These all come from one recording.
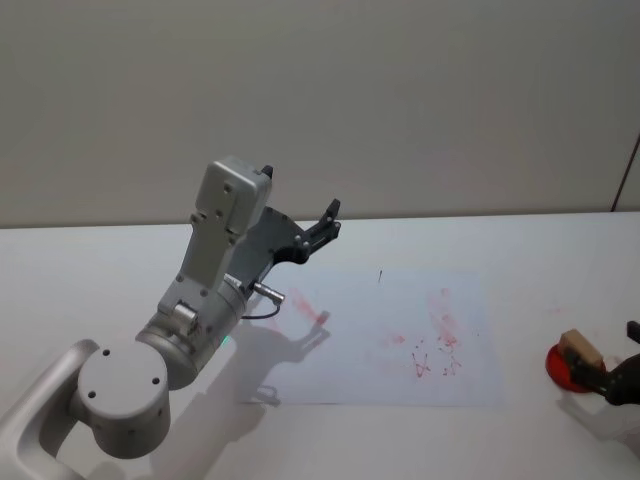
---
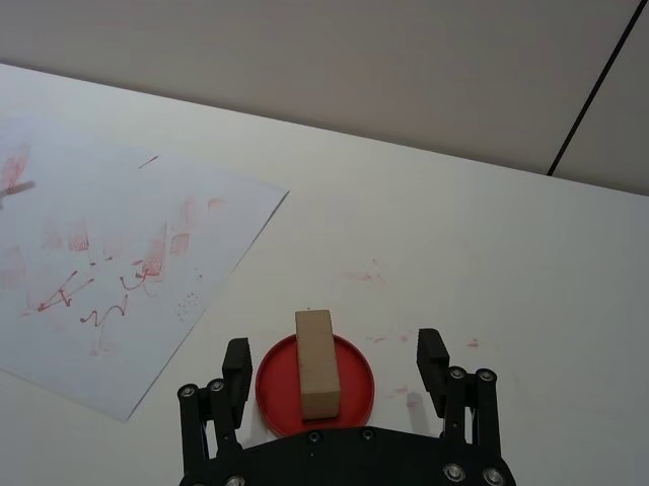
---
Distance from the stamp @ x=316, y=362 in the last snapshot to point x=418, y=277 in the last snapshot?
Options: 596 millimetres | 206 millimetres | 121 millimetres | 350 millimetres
121 millimetres
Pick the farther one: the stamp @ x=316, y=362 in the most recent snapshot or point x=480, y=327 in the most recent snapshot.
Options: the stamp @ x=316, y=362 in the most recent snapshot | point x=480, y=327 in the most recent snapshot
point x=480, y=327 in the most recent snapshot
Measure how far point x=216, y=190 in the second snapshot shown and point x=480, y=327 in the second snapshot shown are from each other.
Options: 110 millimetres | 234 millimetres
234 millimetres
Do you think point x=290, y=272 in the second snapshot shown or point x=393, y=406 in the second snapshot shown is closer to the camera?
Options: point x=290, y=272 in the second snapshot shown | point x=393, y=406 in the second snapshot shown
point x=393, y=406 in the second snapshot shown
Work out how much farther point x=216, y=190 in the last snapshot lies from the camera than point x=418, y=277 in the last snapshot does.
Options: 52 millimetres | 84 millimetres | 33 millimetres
52 millimetres
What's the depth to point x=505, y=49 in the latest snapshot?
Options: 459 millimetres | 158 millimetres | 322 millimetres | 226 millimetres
322 millimetres
